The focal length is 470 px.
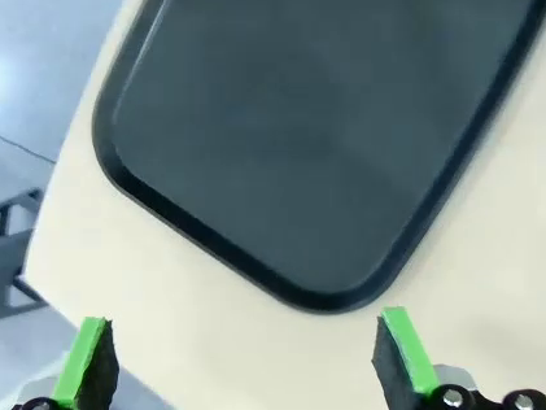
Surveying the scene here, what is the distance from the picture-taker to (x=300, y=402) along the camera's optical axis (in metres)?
0.361

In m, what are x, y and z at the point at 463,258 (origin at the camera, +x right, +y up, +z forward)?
(0.131, -0.037, 0.304)

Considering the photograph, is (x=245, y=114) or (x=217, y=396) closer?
(x=245, y=114)

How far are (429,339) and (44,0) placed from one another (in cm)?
161.8

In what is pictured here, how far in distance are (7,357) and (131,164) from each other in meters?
1.891

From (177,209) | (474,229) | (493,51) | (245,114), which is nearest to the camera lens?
(493,51)

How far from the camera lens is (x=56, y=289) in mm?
425

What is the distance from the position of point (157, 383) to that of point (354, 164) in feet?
0.875

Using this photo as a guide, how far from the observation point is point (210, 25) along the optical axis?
1.085ft

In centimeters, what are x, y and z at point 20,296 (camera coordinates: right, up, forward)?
(-83.9, -31.0, 138.9)

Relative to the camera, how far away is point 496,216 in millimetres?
293

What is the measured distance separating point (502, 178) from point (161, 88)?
0.258 m

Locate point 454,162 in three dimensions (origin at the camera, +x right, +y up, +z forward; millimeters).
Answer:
(117, 27, 287)

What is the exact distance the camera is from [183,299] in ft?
1.242

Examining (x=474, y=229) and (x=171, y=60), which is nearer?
(x=474, y=229)

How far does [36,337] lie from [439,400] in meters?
1.927

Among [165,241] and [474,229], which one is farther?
[165,241]

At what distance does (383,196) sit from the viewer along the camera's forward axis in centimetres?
31.3

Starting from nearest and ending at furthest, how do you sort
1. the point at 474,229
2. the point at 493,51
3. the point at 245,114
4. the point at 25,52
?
the point at 493,51
the point at 474,229
the point at 245,114
the point at 25,52

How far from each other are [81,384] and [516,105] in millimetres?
293

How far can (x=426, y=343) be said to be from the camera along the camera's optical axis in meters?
0.321

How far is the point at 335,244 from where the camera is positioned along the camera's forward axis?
0.328 meters

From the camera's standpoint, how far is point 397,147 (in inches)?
12.00
